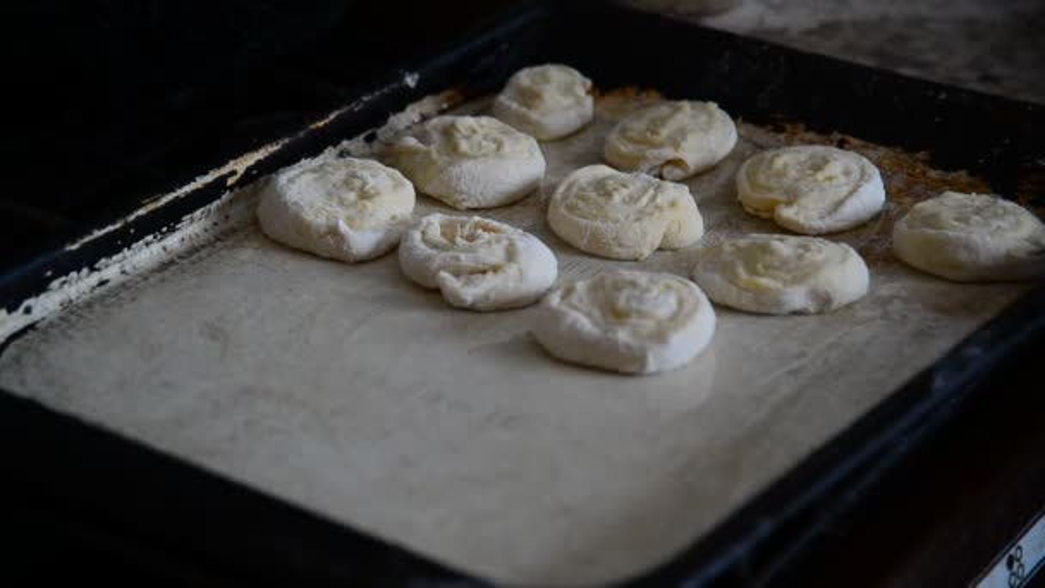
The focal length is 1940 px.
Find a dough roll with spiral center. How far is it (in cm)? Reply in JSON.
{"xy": [626, 322], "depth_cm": 79.2}
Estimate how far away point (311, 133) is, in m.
0.914
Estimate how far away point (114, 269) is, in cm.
83.5
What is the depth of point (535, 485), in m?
0.725
